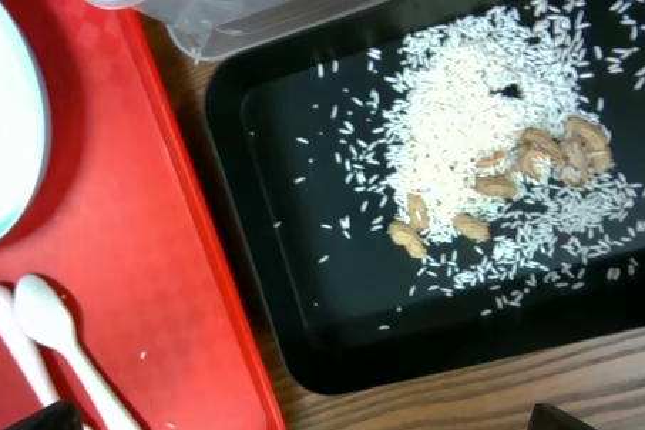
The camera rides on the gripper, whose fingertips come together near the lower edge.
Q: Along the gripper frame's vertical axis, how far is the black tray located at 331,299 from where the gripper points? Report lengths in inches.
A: Move 2.8 inches down.
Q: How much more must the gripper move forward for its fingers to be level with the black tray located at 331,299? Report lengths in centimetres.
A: The black tray located at 331,299 is 17.5 centimetres ahead.
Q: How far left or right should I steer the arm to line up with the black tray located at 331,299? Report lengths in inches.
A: I'd say 0.6 inches to the right.
